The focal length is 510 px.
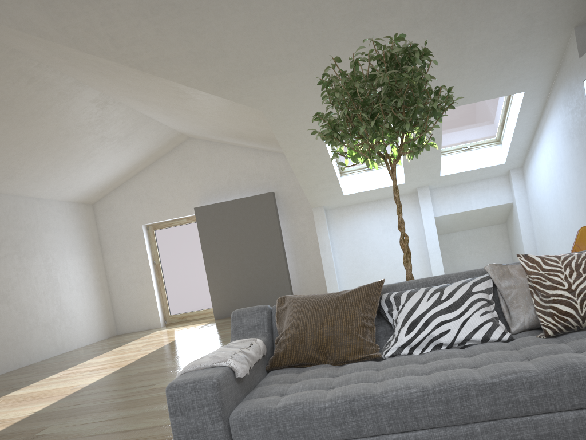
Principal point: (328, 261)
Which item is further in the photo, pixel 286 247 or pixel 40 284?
pixel 286 247

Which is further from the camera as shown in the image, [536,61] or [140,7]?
[536,61]

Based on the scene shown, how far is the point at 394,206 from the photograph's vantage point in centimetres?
895

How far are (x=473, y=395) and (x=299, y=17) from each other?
4.49 metres

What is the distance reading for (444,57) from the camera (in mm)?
5806

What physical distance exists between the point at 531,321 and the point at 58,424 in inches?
135

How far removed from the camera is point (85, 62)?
554 centimetres

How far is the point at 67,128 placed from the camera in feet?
24.6

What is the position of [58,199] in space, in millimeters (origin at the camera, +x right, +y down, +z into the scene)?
(-5019, -1174, 9460)

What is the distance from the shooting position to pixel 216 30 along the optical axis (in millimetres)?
5046

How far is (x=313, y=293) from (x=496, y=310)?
7820mm

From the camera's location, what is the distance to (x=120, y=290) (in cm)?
1059

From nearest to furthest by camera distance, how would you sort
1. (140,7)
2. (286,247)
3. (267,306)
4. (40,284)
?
(267,306)
(140,7)
(40,284)
(286,247)

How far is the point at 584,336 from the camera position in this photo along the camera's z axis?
1924 millimetres

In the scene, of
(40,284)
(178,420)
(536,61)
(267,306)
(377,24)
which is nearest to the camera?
(178,420)

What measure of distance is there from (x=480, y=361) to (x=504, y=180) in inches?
295

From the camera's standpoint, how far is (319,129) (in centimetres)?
680

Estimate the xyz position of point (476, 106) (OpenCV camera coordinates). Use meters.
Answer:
(2.17, -2.26, 7.41)

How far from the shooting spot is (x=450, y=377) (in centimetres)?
169

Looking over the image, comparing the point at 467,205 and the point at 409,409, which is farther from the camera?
the point at 467,205

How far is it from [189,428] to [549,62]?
6125 mm

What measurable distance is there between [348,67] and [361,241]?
378 centimetres

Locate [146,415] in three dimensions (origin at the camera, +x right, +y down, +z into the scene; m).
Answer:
(-1.28, 1.08, 3.58)
